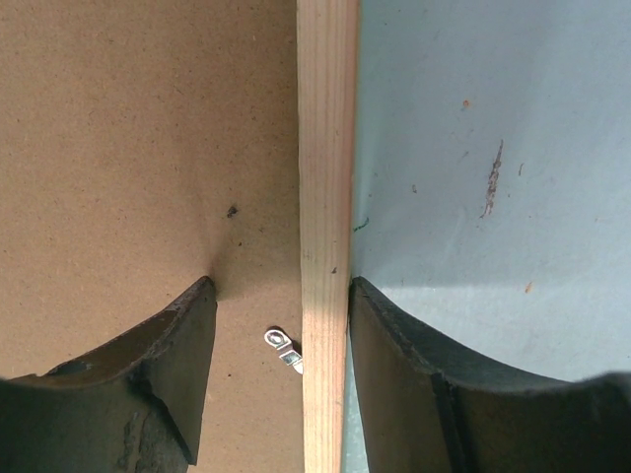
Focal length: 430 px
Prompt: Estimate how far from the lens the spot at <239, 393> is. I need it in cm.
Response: 17.1

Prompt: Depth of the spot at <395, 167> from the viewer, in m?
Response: 0.134

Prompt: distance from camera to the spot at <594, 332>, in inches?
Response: 5.9

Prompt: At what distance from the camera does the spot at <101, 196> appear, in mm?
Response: 139

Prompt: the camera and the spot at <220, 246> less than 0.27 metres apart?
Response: yes

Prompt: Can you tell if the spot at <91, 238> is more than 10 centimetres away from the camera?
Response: yes

